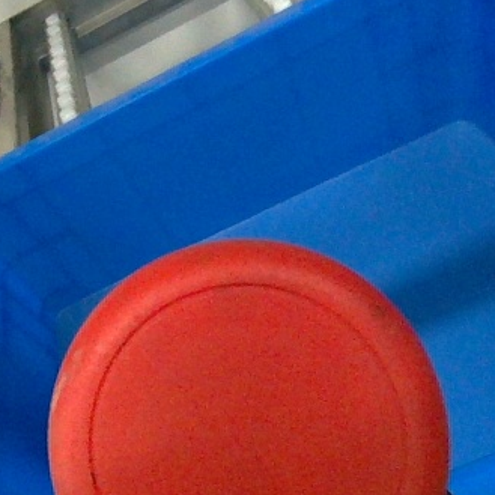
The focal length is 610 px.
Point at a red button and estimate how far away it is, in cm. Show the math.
Location: (249, 431)
Opposite edges: (48, 428), (449, 428)
Apparent span = 449 - 48 = 401 px
Real span ≈ 4.1 cm
Depth = focal length · real span / apparent span = 610 · 4.1 / 401 = 6.2 cm
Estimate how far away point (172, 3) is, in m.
0.984
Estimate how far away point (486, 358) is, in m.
0.382
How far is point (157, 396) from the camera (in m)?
0.062
